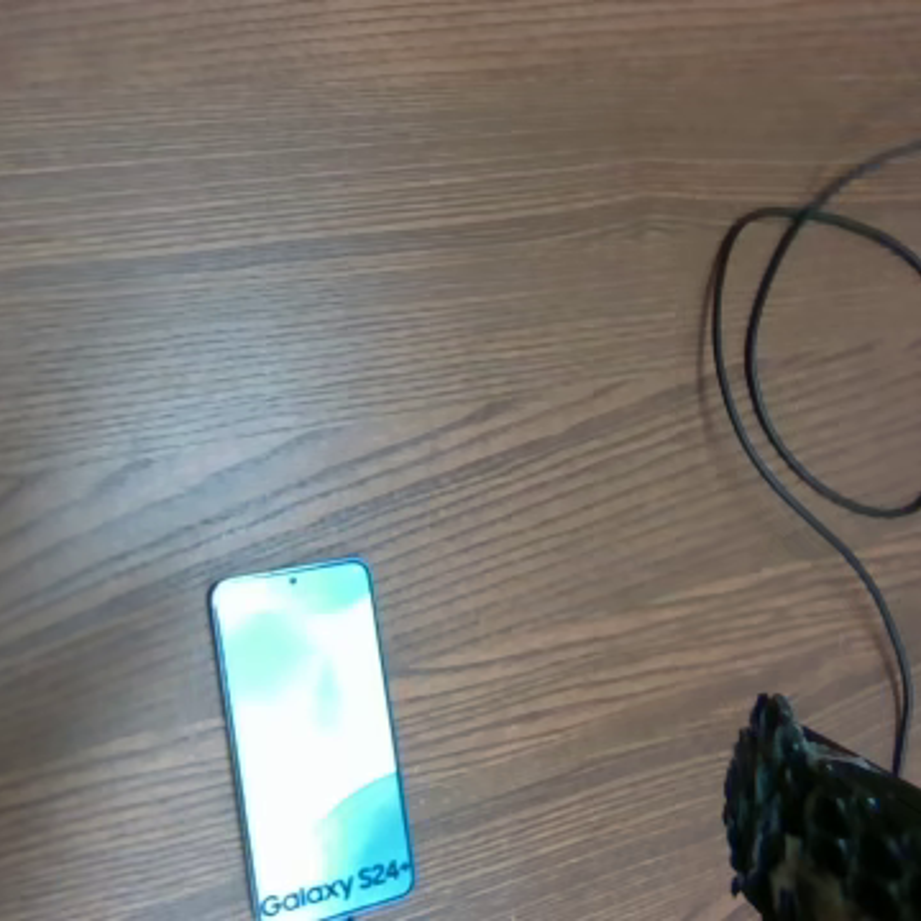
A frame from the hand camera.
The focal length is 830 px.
**Question:** Where does the phone near (292, 615) sit, left or right, with respect to the gripper? Format: JSON
**Answer:** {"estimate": "left"}

**Question:** would 400 millimeters of forward travel leave the gripper short of the phone near (292, 615)
Format: JSON
**Answer:** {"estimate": false}

